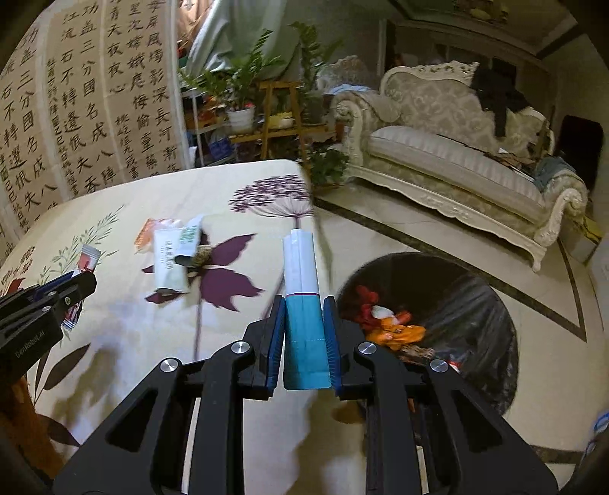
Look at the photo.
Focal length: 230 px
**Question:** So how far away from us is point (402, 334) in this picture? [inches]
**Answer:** 11.8 in.

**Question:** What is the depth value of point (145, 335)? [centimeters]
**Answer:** 15.4 cm.

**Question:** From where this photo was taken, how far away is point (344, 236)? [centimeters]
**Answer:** 125.7 cm.

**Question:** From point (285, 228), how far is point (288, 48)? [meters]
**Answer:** 1.621 m.

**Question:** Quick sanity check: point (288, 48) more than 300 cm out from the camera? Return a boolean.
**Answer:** False

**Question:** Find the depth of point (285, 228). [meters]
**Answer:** 0.262 m.

